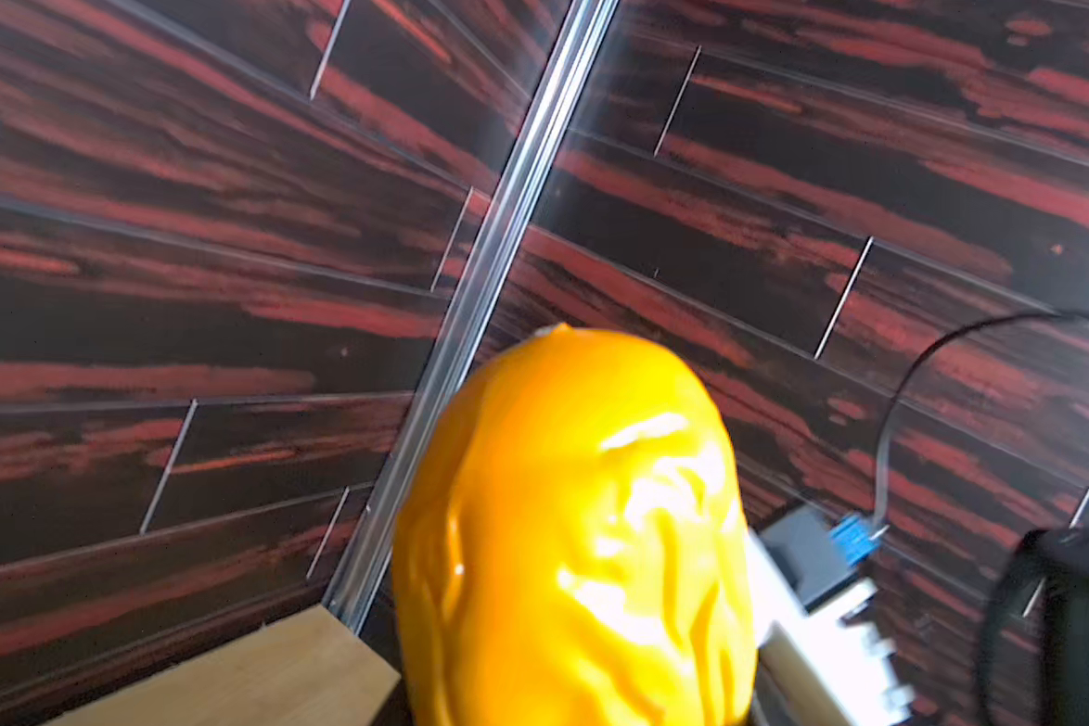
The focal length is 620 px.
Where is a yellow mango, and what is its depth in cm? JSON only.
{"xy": [574, 622], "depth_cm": 6.9}
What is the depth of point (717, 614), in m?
0.076
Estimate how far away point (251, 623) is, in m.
0.633
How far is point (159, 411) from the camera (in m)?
0.439
